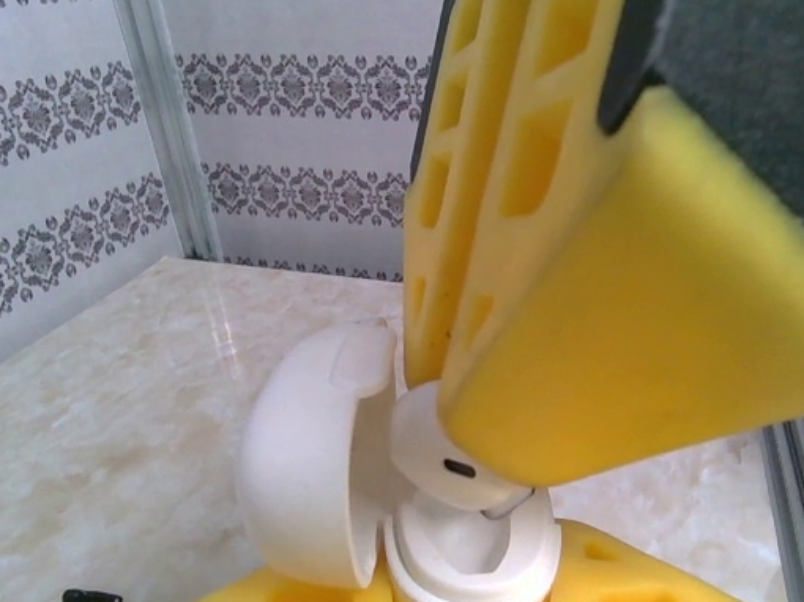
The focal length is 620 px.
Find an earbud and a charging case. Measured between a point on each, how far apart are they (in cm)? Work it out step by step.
Earbud: pixel (431, 453), depth ≈ 6.9 cm
Charging case: pixel (472, 572), depth ≈ 7.4 cm
Difference in the image plane ≈ 1.6 cm
Depth difference = 7.4 - 6.9 = 0.5 cm
Distance = √(difference in the image plane² + depth difference²) = √(1.6² + 0.5²) = 1.7 cm
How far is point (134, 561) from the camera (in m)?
0.403
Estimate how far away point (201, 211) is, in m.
0.840
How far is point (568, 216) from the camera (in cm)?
4.5
